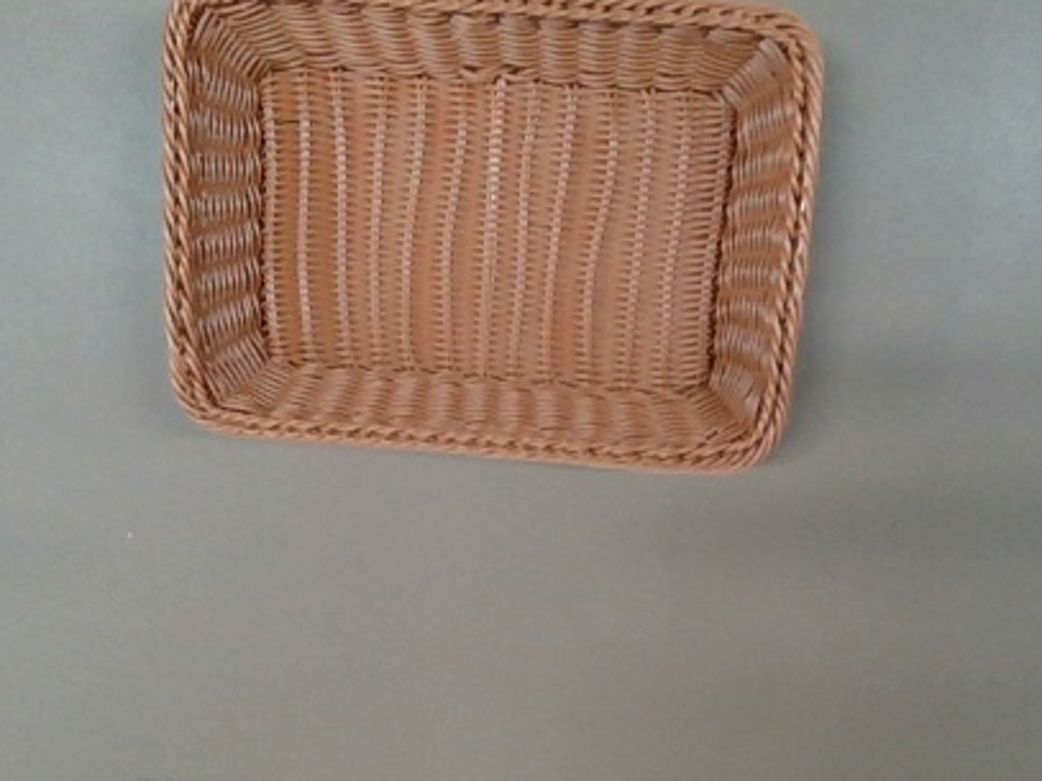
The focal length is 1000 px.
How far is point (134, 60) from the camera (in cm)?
58.1
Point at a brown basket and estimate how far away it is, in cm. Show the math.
Pixel: (495, 218)
Endpoints: (167, 196), (806, 243)
Size in pixels = √((806 - 167)² + (243 - 196)²) = 641 px
Physical size ≈ 34.4 cm
Depth = focal length · physical size / size in pixels = 1000 · 34.4 / 641 = 53.7 cm
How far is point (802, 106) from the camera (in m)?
0.510
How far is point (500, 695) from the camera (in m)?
0.659
